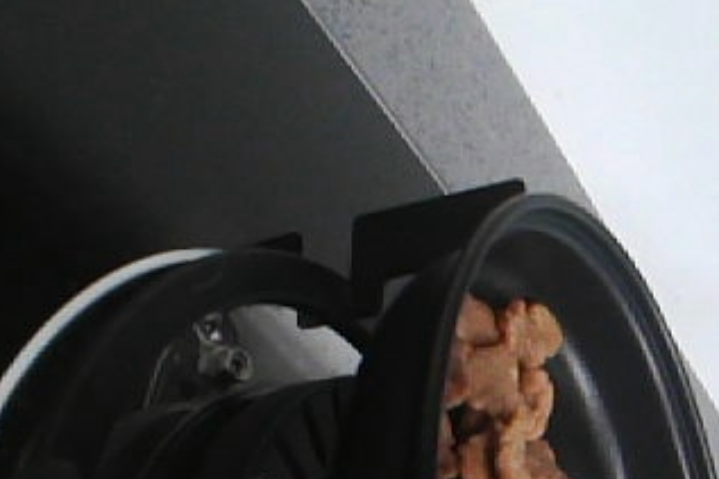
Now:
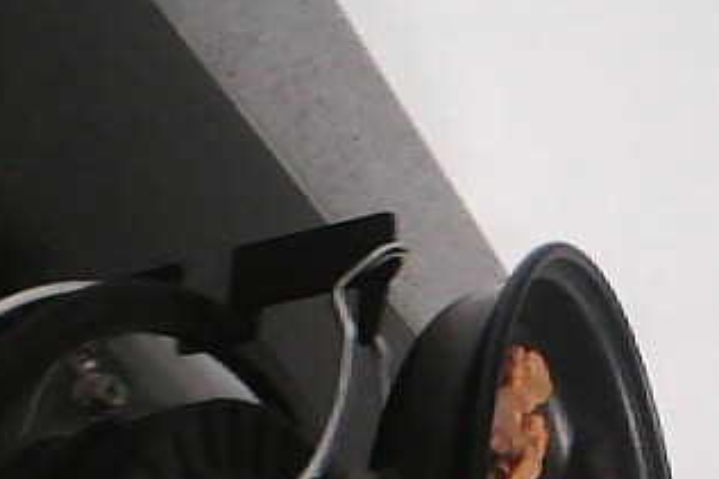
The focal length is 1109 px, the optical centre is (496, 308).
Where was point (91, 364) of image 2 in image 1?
[217, 336]
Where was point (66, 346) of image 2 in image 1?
[191, 316]
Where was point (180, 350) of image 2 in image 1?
[303, 323]
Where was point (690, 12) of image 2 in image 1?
out of view
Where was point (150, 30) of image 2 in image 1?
out of view
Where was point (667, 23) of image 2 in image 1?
out of view
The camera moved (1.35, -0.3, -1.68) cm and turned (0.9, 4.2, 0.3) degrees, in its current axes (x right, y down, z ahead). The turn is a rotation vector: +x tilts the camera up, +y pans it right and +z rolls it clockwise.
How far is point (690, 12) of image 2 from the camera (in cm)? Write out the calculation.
In image 1: out of view, so can't triangulate
Estimated depth ≈ 43.4 cm
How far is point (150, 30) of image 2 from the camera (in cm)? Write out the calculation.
In image 1: out of view, so can't triangulate
Estimated depth ≈ 32.6 cm
